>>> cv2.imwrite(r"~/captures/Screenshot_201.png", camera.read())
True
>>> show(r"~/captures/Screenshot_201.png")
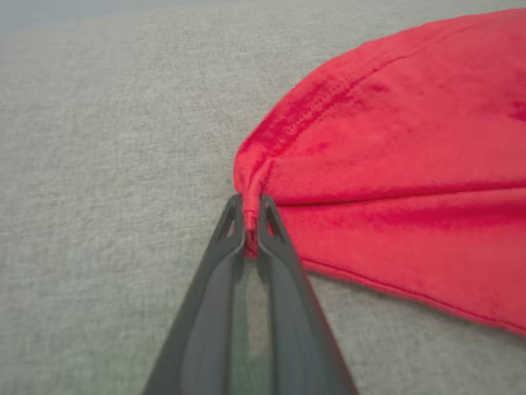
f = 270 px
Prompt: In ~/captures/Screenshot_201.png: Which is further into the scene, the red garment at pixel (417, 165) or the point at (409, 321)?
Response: The red garment at pixel (417, 165)

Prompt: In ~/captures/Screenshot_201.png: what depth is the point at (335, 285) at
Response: Roughly 9.6 cm

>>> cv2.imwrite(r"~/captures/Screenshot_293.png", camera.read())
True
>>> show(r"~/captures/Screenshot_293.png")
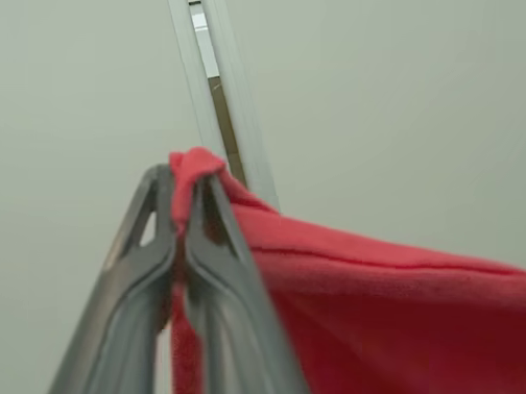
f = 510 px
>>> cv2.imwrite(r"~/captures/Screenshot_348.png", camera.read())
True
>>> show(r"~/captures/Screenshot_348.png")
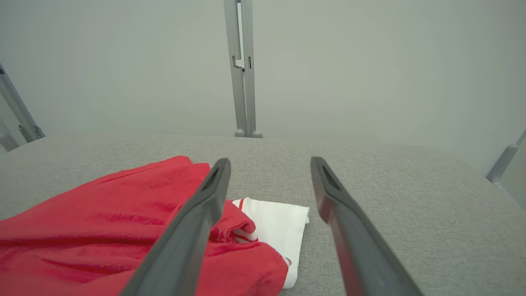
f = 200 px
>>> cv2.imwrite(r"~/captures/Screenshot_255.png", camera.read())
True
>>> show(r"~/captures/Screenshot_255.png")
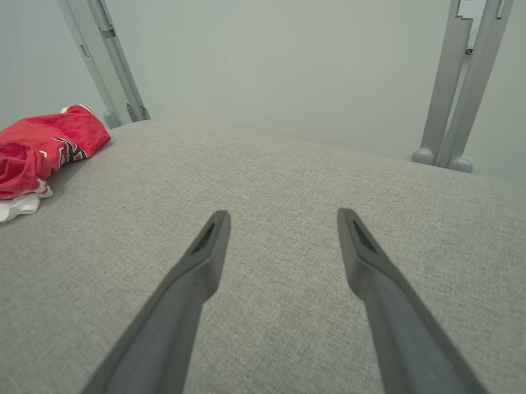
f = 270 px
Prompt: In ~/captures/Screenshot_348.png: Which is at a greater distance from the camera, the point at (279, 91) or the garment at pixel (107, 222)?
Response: The point at (279, 91)

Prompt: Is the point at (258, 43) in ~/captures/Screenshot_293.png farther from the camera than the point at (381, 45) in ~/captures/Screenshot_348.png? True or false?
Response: True

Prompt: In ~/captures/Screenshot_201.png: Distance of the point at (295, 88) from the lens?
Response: Roughly 12.3 cm

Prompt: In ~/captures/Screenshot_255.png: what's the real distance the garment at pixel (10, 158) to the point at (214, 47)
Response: Roughly 57.0 cm

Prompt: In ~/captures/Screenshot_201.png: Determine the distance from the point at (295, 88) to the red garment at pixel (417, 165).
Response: Roughly 6.1 cm

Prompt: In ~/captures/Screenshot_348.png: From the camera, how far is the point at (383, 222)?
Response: Roughly 25.9 cm

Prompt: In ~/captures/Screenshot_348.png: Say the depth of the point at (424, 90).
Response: Roughly 62.4 cm

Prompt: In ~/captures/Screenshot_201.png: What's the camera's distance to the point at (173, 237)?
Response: Roughly 10.0 cm

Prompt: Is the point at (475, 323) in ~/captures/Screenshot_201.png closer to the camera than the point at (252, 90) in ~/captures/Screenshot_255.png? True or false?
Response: True

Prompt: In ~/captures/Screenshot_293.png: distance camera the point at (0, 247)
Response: Roughly 63.7 cm

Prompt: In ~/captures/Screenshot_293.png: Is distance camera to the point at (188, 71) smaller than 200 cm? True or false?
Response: True

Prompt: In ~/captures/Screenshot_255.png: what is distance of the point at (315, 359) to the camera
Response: Roughly 13.1 cm

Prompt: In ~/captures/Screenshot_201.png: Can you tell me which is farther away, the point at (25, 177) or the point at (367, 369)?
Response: The point at (25, 177)

